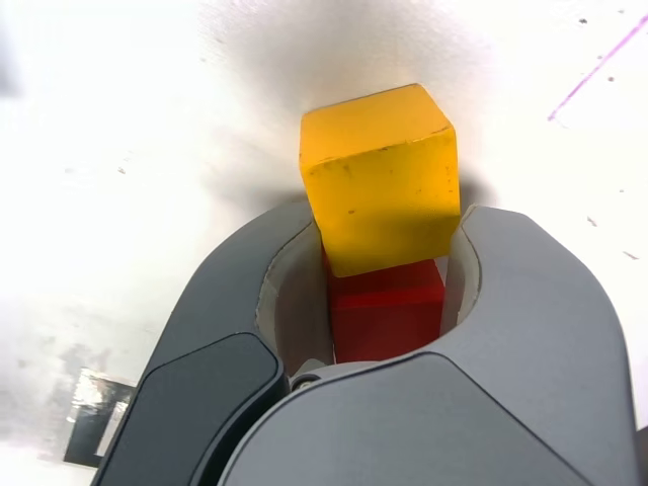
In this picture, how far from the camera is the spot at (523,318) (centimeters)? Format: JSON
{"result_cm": 6.9}
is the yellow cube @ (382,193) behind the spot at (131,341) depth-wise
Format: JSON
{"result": false}
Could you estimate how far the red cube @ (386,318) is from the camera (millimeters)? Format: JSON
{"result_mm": 116}
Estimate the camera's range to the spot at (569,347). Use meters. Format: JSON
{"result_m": 0.063}
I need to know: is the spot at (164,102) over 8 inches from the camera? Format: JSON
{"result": false}
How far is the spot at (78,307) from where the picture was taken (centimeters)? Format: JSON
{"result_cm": 18.3}
